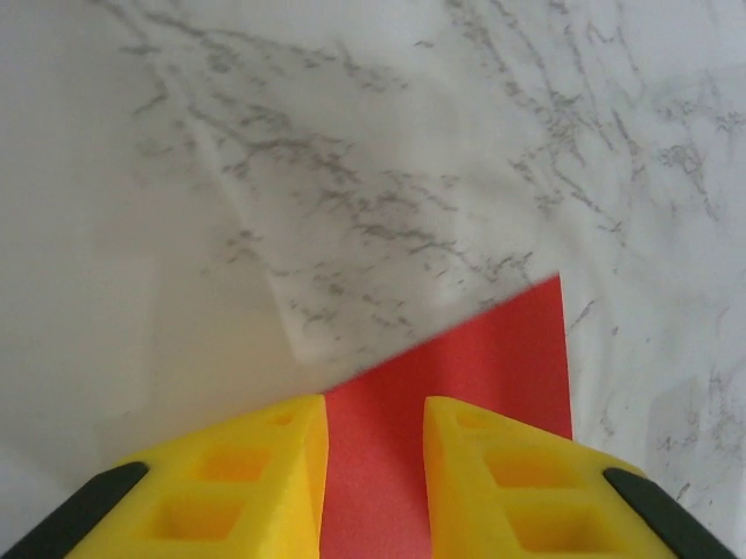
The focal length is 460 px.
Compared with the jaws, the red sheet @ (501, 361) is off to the right.
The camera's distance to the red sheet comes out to 127 mm.
